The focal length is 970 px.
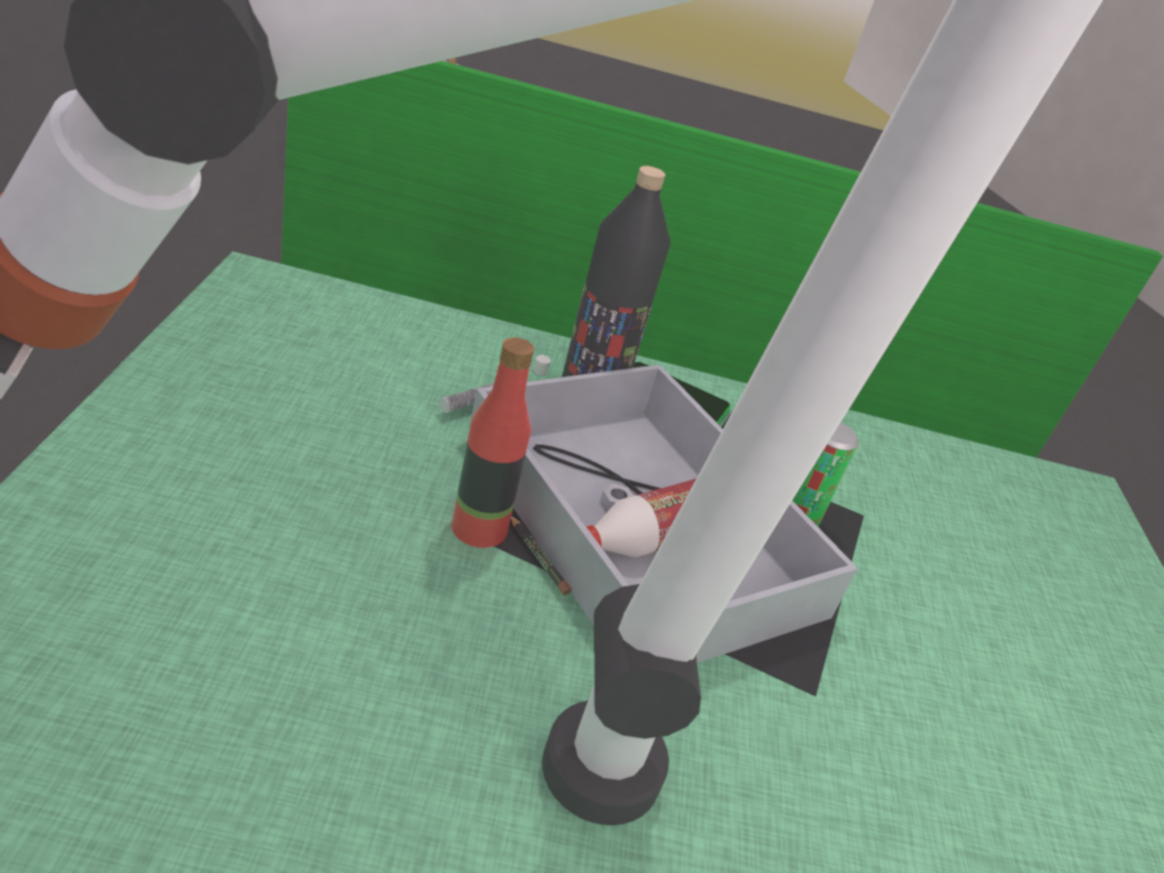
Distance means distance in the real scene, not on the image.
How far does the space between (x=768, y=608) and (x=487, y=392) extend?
39.7 centimetres

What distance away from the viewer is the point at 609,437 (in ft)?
3.99

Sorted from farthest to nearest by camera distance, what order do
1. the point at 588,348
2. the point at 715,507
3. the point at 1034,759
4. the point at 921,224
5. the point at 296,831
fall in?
the point at 588,348 > the point at 1034,759 > the point at 296,831 > the point at 715,507 > the point at 921,224

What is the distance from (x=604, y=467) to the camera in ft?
3.80

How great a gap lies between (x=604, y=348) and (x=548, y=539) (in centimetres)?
29.6

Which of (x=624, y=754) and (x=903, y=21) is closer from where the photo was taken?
(x=624, y=754)

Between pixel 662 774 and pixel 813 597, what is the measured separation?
28.0cm

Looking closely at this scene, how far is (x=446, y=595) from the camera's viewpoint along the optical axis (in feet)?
3.12

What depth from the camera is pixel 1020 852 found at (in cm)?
86.0

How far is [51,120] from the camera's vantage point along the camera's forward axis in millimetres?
445

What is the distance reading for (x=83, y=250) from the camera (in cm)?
47.3

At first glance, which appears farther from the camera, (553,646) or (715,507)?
(553,646)

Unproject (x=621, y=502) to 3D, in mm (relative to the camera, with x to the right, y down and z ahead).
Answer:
(42, 70, 1029)

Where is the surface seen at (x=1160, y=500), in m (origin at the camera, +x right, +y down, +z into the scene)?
(1.648, 0.181, 2.769)

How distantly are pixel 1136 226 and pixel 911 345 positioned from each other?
3133mm

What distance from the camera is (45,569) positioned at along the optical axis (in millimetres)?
869

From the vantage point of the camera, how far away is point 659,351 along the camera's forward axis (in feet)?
5.45
